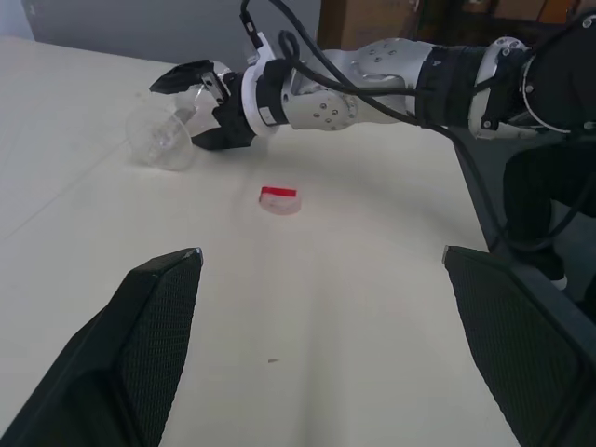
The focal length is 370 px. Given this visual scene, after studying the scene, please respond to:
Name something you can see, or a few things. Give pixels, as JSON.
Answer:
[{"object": "clear wine glass", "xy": [159, 140]}]

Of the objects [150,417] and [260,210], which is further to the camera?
[260,210]

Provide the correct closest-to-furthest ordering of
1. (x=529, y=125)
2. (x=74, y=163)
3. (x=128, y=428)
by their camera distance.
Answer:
(x=128, y=428) < (x=529, y=125) < (x=74, y=163)

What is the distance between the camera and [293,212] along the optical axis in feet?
1.155

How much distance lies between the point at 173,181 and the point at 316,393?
0.241m

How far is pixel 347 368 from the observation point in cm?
23.6

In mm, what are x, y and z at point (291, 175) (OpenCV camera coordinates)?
(-7, -54, 397)

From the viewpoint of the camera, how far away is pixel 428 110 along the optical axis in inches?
11.31

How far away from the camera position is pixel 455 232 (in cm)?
35.0

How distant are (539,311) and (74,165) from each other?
0.403m

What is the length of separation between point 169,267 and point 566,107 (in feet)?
0.887

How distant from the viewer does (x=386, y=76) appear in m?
0.292

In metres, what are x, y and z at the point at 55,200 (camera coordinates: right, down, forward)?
(-0.214, -0.022, 0.320)

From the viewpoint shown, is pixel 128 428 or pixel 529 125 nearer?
pixel 128 428

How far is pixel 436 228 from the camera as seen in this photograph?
1.148ft

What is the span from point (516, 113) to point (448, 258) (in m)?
0.215

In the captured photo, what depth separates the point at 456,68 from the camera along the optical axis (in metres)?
0.271

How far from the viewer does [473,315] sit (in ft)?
0.285
